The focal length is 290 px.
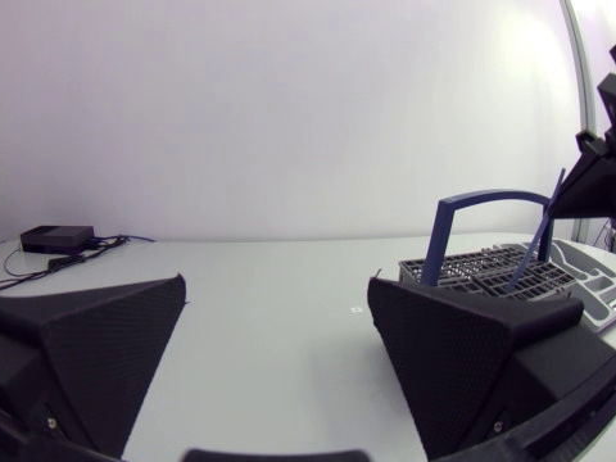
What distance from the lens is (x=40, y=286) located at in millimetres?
410

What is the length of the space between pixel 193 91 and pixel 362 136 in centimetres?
47.6

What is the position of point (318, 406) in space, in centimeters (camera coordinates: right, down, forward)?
(1.6, 18.4, 26.7)

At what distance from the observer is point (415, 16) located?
669 mm

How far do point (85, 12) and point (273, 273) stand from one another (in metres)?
0.98

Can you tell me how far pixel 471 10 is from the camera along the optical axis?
67.7cm

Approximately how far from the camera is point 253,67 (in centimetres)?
66.5

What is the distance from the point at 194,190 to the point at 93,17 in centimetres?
67.4

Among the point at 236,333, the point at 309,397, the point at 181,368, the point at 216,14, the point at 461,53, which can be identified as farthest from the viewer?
the point at 461,53

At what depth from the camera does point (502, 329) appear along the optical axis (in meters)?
0.05

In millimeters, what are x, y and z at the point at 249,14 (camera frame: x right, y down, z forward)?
(-143, -582, 616)

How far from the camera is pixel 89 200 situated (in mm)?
697

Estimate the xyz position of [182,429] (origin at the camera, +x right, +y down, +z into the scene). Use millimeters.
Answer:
(-113, 197, 216)

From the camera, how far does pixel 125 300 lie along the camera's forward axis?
0.06m

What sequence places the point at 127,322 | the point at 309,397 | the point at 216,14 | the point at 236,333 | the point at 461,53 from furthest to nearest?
1. the point at 461,53
2. the point at 216,14
3. the point at 236,333
4. the point at 309,397
5. the point at 127,322

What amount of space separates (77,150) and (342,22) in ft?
2.84

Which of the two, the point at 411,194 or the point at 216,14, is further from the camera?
the point at 411,194

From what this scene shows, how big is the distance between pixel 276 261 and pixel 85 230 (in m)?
0.55

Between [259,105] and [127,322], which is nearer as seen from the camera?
[127,322]

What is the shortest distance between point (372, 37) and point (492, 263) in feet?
2.26

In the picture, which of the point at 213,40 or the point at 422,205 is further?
the point at 422,205

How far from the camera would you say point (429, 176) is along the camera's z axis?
826 millimetres

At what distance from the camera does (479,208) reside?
891 mm
